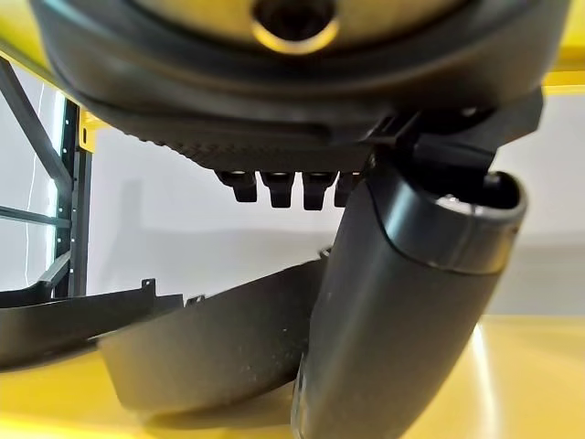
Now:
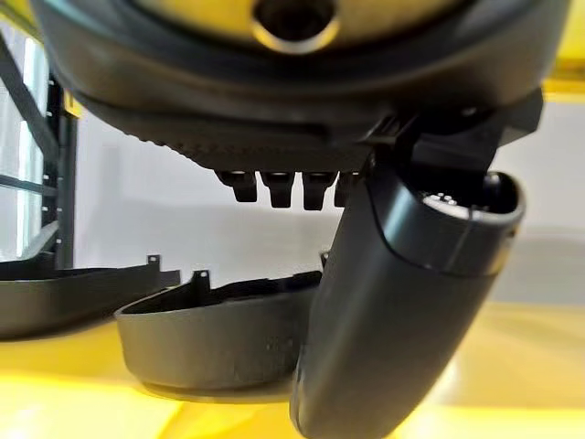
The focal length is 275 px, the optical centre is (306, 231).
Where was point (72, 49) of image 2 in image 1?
on the gripper
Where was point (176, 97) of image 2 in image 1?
on the gripper
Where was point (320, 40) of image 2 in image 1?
on the gripper
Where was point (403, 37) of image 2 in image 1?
on the gripper
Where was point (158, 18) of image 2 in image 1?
on the gripper
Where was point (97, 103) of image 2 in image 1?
on the gripper
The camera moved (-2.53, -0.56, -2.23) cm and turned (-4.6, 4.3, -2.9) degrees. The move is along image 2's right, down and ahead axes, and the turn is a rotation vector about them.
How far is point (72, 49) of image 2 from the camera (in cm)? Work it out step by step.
Same point in image 1: it moves with the camera, so can't triangulate
Depth by eye: about 4.9 cm
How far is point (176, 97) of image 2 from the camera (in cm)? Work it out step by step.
Same point in image 1: it moves with the camera, so can't triangulate
Depth by eye: about 5.2 cm
